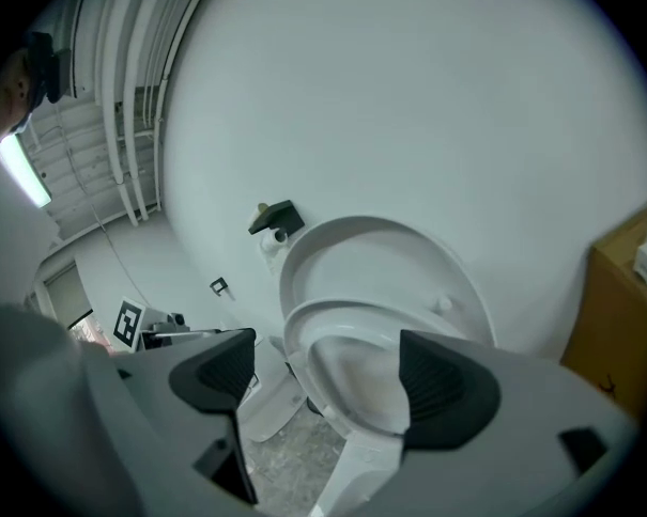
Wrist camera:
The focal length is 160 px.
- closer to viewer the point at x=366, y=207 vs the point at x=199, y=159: The point at x=366, y=207.
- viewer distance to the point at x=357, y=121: 29.1 cm.
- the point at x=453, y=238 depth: 30.3 cm.
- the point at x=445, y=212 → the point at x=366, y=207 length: 18.2 cm.
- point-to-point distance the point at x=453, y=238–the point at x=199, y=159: 117.9 cm.
